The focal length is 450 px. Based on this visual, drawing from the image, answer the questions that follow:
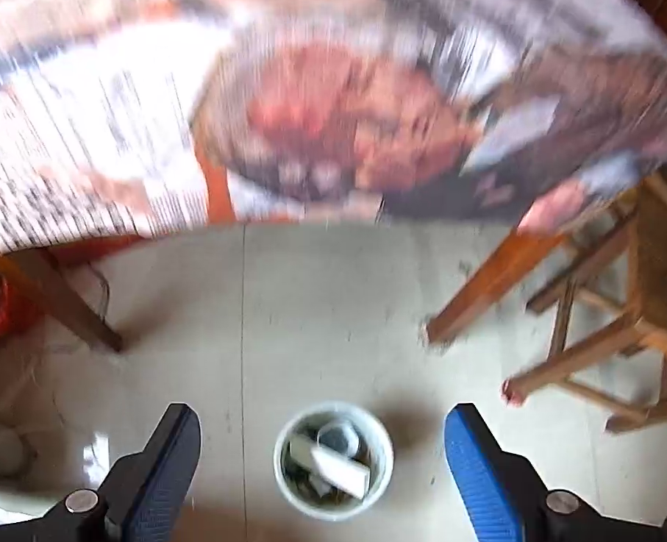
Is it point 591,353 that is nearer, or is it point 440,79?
point 440,79

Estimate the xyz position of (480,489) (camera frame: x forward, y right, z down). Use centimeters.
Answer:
(9.3, 3.5, 5.0)

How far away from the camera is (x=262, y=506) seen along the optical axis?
0.753 meters

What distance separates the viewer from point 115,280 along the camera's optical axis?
91.3 centimetres

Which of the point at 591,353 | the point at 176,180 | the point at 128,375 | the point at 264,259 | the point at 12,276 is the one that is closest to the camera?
the point at 176,180

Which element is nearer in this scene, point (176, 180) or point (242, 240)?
point (176, 180)

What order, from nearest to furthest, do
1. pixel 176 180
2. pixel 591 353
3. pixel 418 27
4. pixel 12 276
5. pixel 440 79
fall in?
1. pixel 418 27
2. pixel 440 79
3. pixel 176 180
4. pixel 12 276
5. pixel 591 353

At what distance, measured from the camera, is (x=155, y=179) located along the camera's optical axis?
1.087 ft

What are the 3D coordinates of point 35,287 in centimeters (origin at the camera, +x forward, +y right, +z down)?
(53.8, -41.9, 1.8)

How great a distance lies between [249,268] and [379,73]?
0.744 m

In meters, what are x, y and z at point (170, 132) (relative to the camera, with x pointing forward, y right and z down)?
(0.288, -0.111, -0.097)

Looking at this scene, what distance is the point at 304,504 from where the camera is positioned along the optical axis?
0.618 metres

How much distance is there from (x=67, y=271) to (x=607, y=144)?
1.022 meters

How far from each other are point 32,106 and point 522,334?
100.2 cm

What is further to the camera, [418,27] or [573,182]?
[573,182]

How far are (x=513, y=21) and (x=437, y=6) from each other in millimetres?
56

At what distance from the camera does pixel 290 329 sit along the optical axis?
3.005ft

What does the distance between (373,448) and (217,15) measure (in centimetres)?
67.8

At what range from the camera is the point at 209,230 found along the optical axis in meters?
0.993

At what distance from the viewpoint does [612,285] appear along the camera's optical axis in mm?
1050

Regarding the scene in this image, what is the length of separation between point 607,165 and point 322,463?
602 mm

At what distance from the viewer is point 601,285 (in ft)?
3.425

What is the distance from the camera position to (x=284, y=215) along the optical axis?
0.397 m
